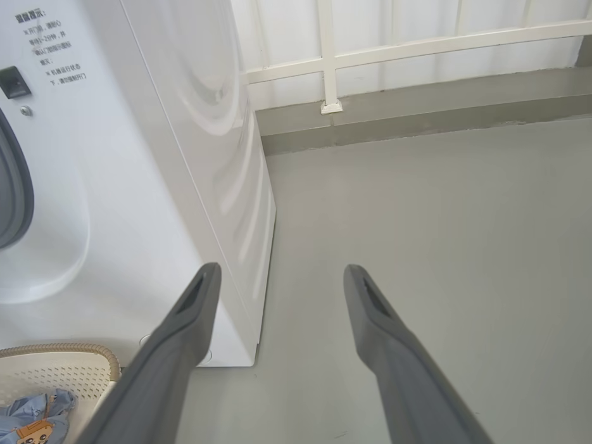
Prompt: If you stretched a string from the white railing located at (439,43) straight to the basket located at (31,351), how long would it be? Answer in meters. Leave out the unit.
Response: 1.175

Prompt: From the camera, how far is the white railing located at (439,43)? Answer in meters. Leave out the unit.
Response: 0.920

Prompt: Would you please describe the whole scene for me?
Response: A white front-loading machine, which looks like a washer or dryer, stands on the left of a plain grey floor, with printed Chinese text on its front. A cream-coloured basket holding some blue fabric sits at the lower left, and a white railing runs along a raised grey ledge at the back. Two dark gripper fingers reach into view from the bottom.

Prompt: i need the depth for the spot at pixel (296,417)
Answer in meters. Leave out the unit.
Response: 0.419

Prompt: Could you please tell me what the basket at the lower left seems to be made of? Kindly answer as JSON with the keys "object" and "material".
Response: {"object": "basket", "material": "plastic"}

